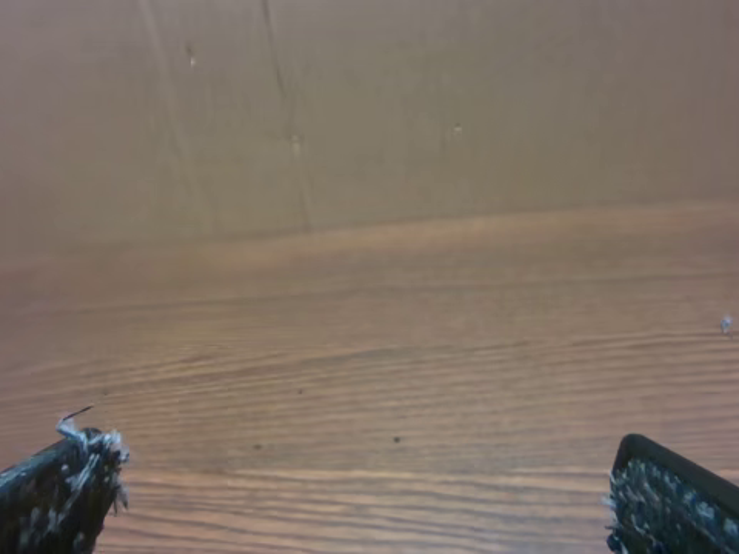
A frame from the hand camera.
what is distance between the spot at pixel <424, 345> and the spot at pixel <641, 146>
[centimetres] 37.2
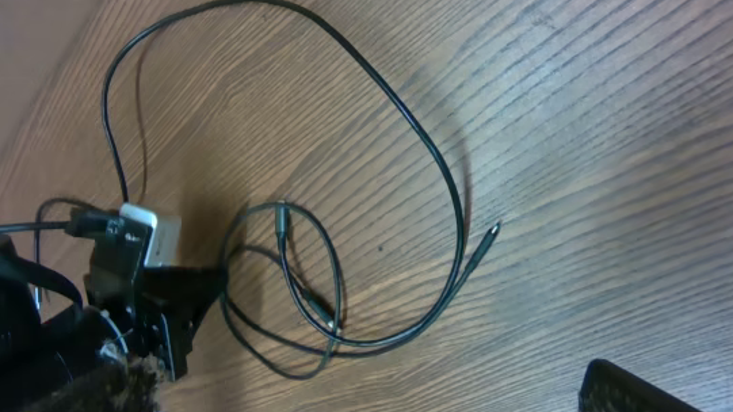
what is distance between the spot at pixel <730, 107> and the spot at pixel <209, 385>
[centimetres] 50.3
